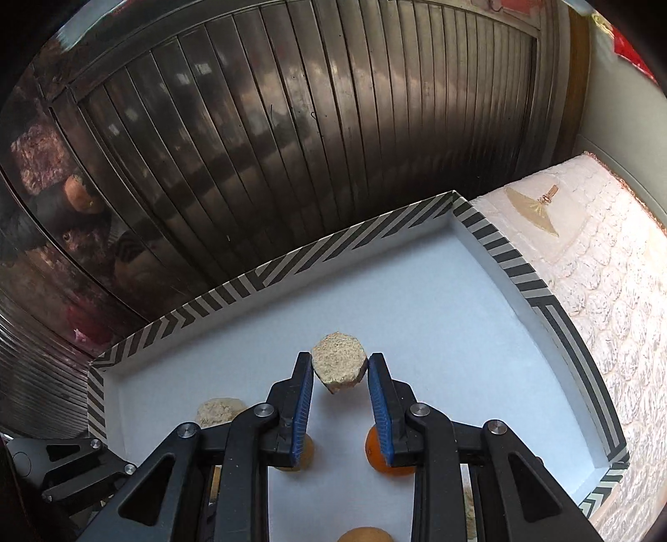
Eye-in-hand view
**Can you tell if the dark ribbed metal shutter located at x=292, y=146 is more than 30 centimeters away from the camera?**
no

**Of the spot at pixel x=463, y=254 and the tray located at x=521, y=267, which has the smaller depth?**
That's the tray located at x=521, y=267.

